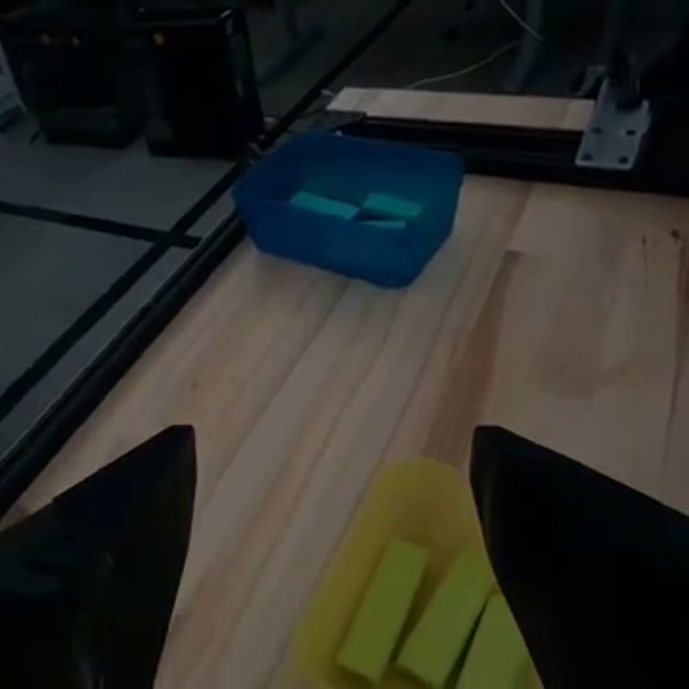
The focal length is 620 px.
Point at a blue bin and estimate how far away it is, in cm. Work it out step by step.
Pixel: (333, 165)
Opposite edges: (239, 184), (451, 227)
Size in the image = sqrt((451 - 239)^2 + (227 - 184)^2) = 216 px
Actual size ≈ 19.6 cm
Distance from the camera = focal length * actual size / size in the image = 620 * 19.6 / 216 = 56.3 cm
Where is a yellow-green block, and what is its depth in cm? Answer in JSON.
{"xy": [431, 653], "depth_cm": 30.9}
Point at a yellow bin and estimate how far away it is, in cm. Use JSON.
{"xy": [418, 506], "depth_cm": 34.6}
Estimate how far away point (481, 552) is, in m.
0.344
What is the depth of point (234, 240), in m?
0.618
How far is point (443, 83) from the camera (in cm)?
269.6
